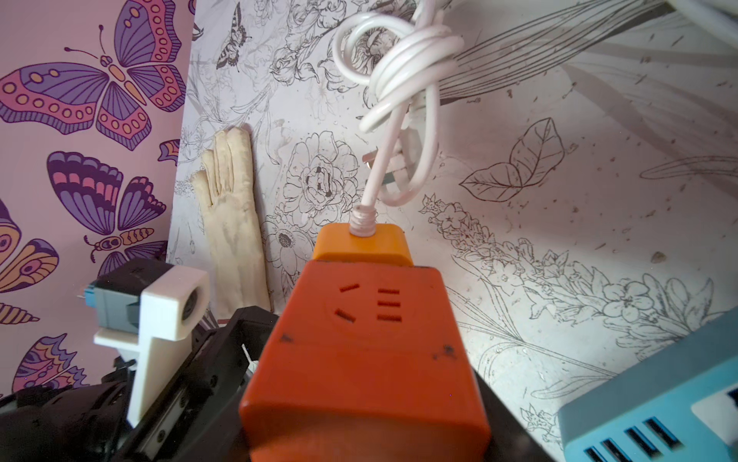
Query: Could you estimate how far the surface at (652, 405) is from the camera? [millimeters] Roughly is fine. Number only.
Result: 123
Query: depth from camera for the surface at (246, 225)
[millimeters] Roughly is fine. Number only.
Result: 328
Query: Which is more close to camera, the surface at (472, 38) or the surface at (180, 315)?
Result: surface at (180, 315)
